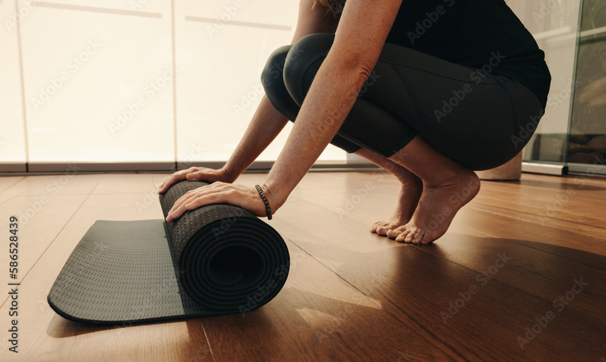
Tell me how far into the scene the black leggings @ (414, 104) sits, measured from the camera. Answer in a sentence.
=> Its depth is about 86.6 centimetres.
